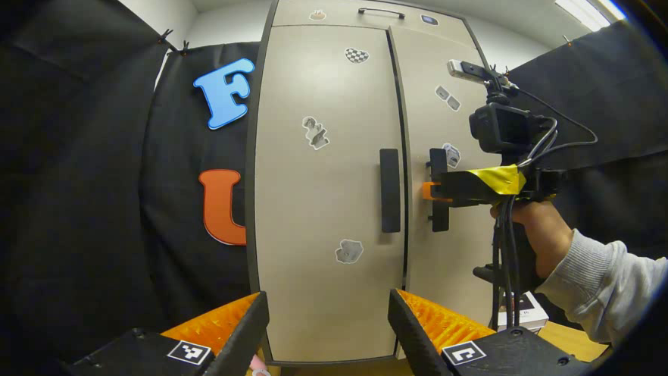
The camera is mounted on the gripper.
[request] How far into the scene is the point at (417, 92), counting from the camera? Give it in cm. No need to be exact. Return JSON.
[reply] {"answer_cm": 40}
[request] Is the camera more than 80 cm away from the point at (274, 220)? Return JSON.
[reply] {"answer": false}
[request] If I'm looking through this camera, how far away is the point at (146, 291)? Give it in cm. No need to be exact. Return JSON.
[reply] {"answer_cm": 59}
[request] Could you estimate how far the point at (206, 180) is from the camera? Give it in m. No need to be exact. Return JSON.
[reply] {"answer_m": 0.77}
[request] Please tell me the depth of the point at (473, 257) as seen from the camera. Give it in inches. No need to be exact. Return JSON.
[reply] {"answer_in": 15}
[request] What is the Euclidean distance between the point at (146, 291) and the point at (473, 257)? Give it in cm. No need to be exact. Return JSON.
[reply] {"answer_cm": 100}
